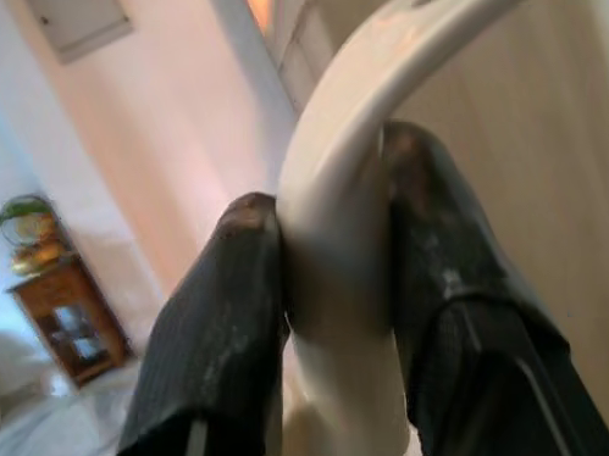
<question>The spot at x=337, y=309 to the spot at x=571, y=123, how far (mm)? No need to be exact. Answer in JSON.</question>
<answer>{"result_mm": 984}</answer>
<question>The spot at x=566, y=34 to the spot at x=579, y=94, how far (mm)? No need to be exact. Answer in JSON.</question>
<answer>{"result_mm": 108}</answer>
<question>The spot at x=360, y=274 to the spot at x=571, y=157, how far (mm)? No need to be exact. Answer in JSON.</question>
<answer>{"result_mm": 994}</answer>
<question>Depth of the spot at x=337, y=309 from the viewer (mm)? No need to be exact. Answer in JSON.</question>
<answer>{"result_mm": 81}</answer>
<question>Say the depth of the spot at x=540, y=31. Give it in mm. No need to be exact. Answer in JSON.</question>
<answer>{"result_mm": 868}</answer>
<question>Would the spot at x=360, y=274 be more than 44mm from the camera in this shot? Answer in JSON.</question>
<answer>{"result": true}</answer>
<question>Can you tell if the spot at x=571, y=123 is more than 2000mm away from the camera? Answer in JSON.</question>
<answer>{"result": false}</answer>
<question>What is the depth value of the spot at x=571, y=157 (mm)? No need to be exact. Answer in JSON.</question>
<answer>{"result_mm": 931}</answer>
